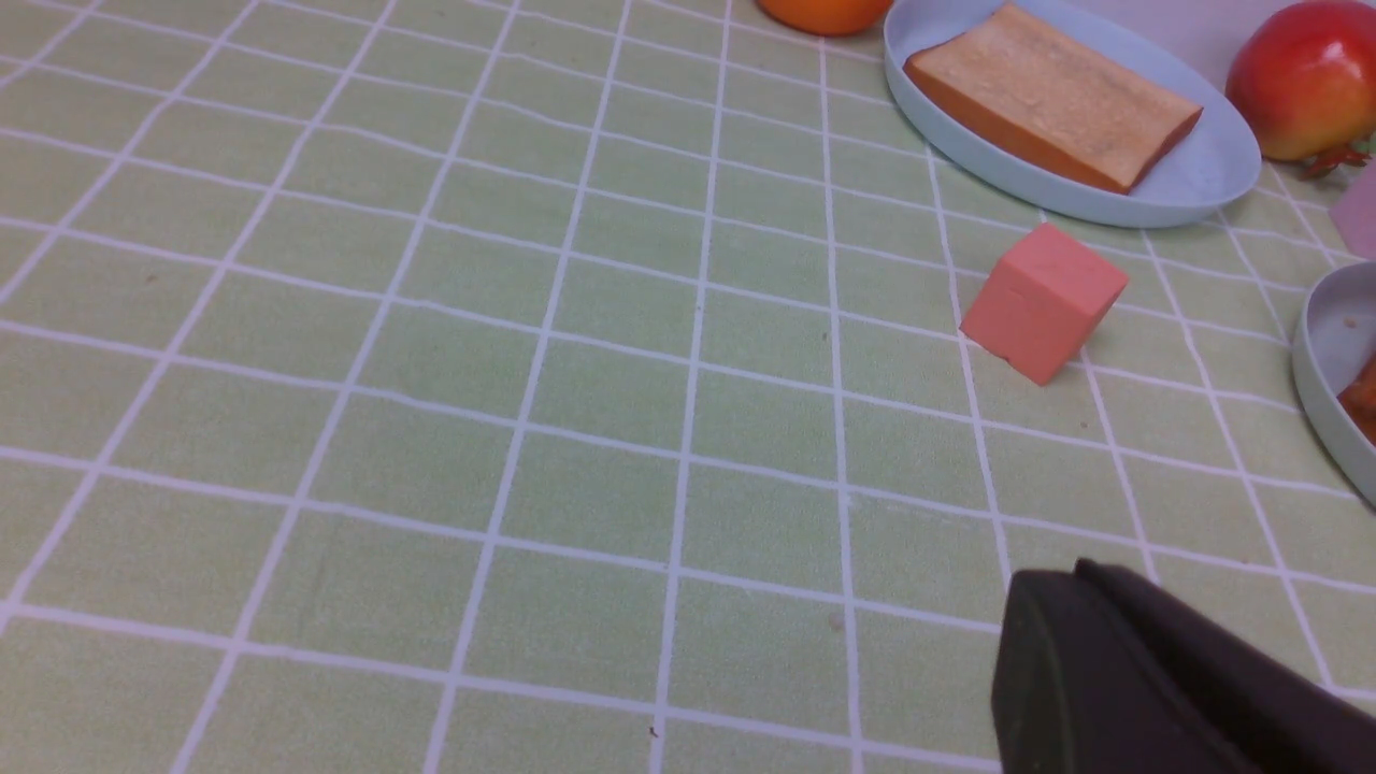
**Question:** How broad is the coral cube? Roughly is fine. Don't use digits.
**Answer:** Four centimetres.

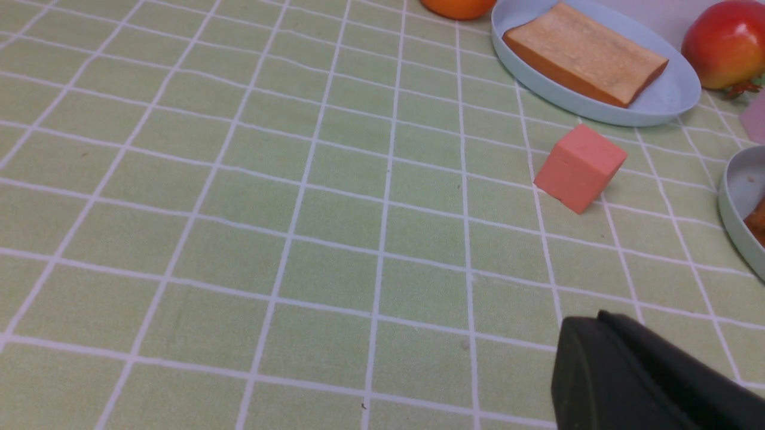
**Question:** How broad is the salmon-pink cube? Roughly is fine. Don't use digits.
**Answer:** Four centimetres.

